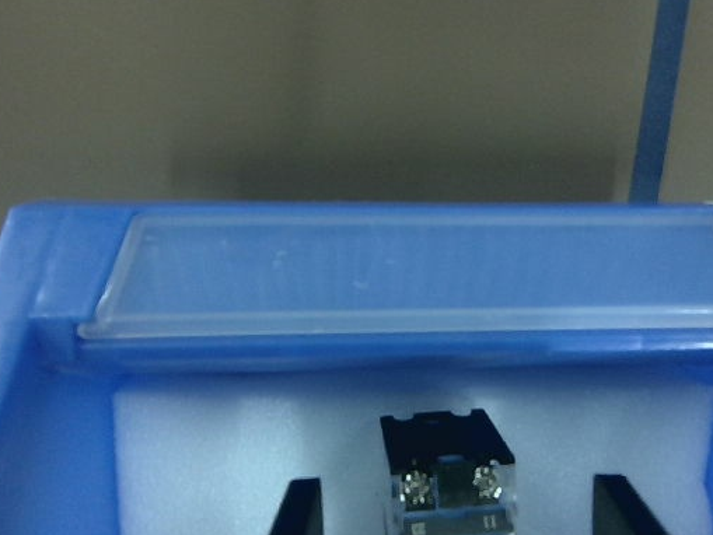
(1) What's the hand-relative offset to the push-button in meters?
Solution: Left: 0.002 meters, up: 0.005 meters and back: 0.004 meters
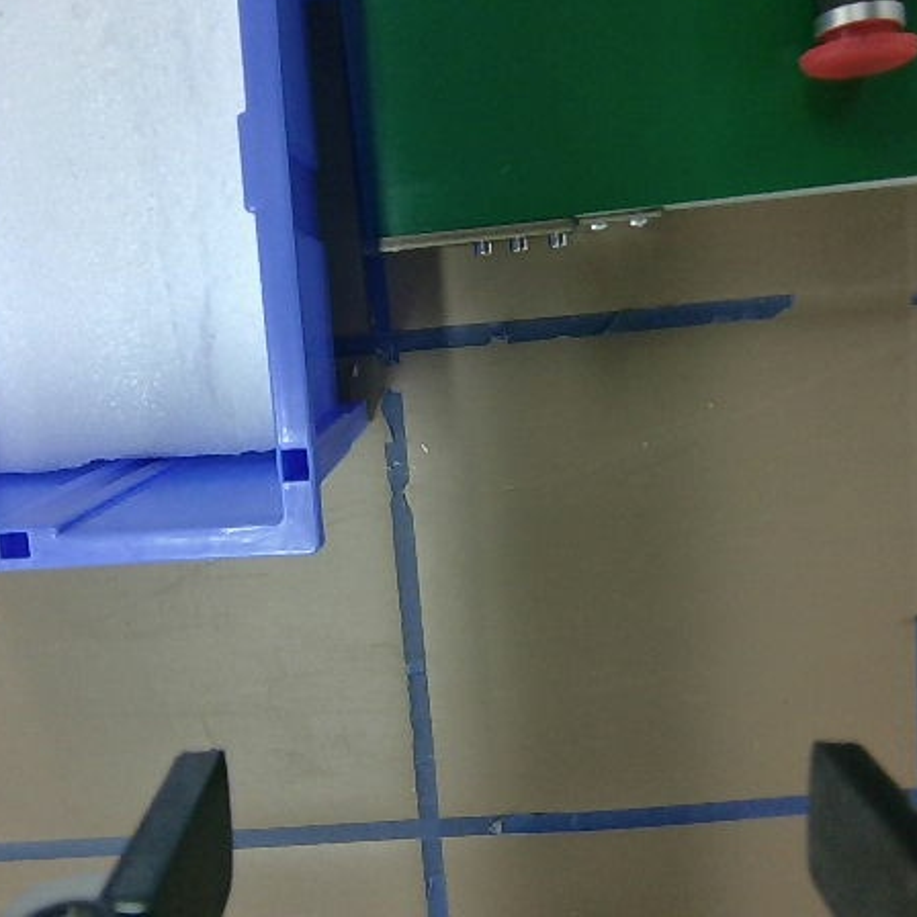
(2) What's the hand-relative offset to the red button seen at [862, 54] in meters?
Solution: Right: 0.134 meters, up: 0.168 meters and forward: 0.190 meters
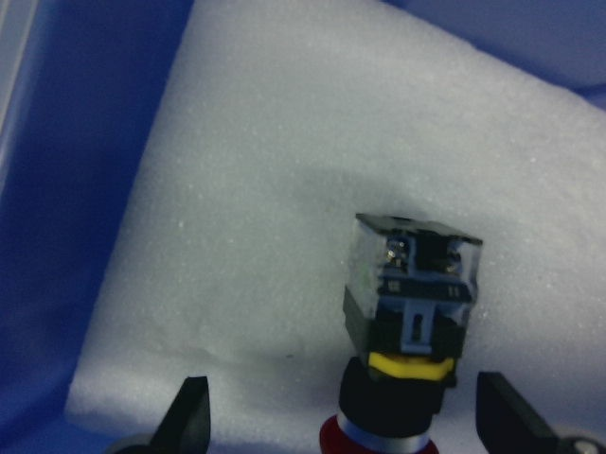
(3) What's the hand-relative offset to the red button seen at [412, 285] in meters?
Solution: Right: 0.017 meters, up: 0.047 meters and back: 0.036 meters
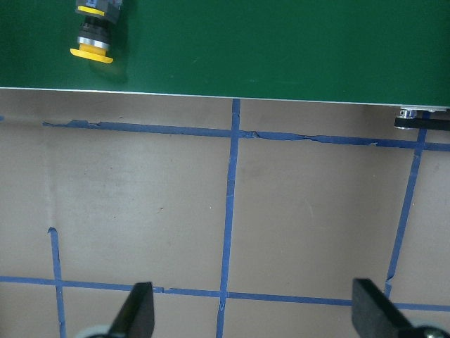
(4) What's the hand-relative offset to the yellow button seen at [94, 34] in meters?
Solution: Left: 0.140 meters, up: 0.169 meters and forward: 0.175 meters
